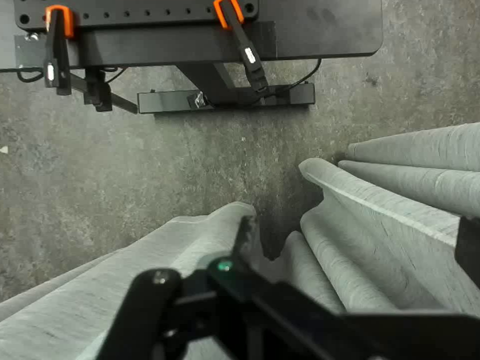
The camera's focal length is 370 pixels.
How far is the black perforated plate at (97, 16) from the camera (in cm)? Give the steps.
Actual span ≈ 24.9 cm
Opposite edges: (15, 15), (215, 15)
Span in pixels = 215 - 15 = 200 px
Distance from the camera = focal length · actual span / span in pixels = 370 · 24.9 / 200 = 46.1 cm
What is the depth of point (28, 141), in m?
1.37
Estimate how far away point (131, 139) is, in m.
1.37
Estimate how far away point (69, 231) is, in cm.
138.1
